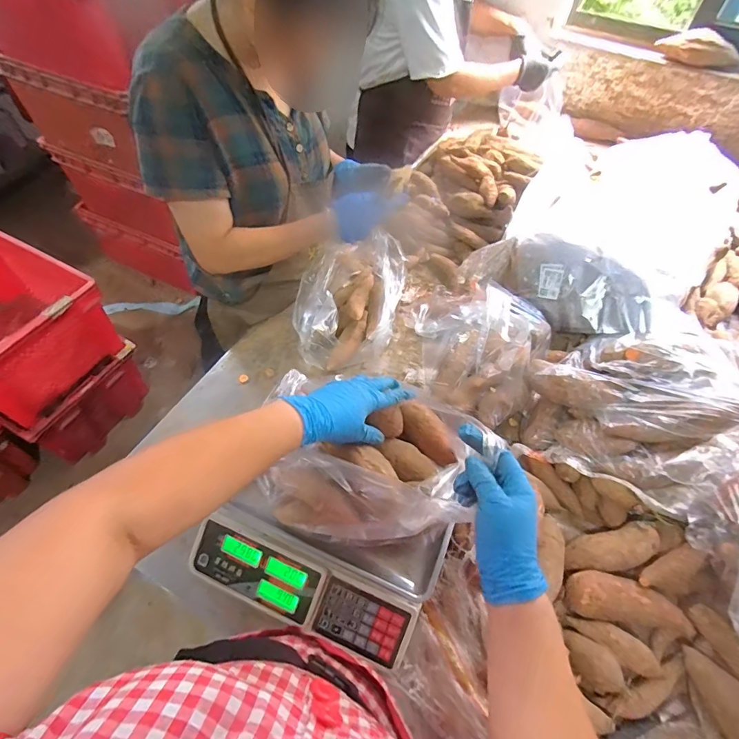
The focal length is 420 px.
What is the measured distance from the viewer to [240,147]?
0.687 m

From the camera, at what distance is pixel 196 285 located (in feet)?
2.908

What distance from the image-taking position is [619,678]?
56.8 centimetres

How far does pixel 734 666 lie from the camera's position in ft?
1.921

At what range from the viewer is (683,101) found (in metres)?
1.429

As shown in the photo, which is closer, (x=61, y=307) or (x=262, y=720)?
(x=262, y=720)

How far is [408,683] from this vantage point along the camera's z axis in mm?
574

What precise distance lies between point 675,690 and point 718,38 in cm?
176.3

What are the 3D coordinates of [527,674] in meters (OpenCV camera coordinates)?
(0.129, 0.249, 0.345)

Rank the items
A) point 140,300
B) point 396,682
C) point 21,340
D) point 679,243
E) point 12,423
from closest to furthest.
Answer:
point 396,682 → point 679,243 → point 21,340 → point 12,423 → point 140,300

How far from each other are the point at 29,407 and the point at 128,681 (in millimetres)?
1417

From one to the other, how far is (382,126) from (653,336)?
38.67 inches

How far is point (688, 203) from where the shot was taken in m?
0.990

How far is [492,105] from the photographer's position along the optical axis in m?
1.696

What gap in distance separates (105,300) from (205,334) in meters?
1.536

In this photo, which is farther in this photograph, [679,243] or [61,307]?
[61,307]

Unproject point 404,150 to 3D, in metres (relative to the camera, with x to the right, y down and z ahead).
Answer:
(0.108, -0.680, 1.312)

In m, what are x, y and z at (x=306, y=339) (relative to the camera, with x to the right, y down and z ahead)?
(-0.127, -0.060, 0.848)

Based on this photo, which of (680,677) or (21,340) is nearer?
(680,677)

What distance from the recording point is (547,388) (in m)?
0.757

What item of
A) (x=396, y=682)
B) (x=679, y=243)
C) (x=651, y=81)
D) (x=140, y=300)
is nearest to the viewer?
(x=396, y=682)

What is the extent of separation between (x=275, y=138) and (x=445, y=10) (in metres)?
0.703

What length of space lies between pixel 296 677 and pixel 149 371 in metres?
1.815
